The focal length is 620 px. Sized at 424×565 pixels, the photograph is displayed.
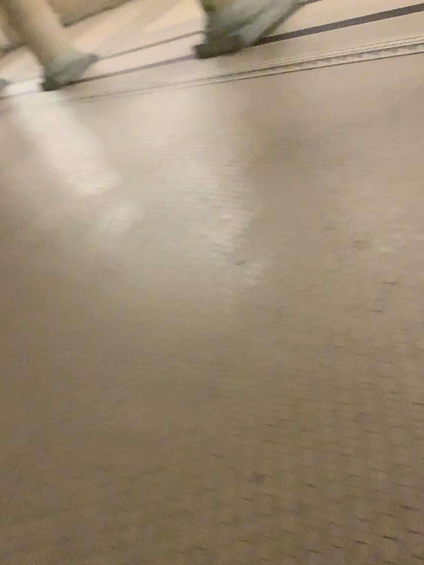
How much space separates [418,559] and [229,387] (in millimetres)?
828

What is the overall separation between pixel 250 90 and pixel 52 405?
9.54 feet

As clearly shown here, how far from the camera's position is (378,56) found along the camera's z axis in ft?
11.9

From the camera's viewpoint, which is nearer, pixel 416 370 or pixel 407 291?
pixel 416 370

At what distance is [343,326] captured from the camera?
6.22 feet

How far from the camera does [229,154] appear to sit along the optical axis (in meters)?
3.60

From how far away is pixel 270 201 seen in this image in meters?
2.84

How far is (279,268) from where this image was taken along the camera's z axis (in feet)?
7.69

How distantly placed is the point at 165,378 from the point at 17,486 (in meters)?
0.62

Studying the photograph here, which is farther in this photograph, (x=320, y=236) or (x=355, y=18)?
(x=355, y=18)

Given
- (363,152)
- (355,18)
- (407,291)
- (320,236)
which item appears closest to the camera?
(407,291)

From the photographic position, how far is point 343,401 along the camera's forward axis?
5.43 feet

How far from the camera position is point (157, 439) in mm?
1912

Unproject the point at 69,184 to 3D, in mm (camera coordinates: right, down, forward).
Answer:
(-1133, -785, 4925)

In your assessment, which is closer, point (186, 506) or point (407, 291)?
point (186, 506)

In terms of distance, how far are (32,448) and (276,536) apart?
1127 millimetres

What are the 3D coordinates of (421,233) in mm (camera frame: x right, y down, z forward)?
(695, -162, 2069)

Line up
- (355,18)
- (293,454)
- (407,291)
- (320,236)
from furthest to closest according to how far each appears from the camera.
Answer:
(355,18) → (320,236) → (407,291) → (293,454)

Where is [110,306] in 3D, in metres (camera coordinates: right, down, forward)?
(-0.46, 0.11, 2.82)

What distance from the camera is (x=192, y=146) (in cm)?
411

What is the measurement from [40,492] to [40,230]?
264 cm

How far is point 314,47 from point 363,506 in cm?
383

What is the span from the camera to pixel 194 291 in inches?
99.7
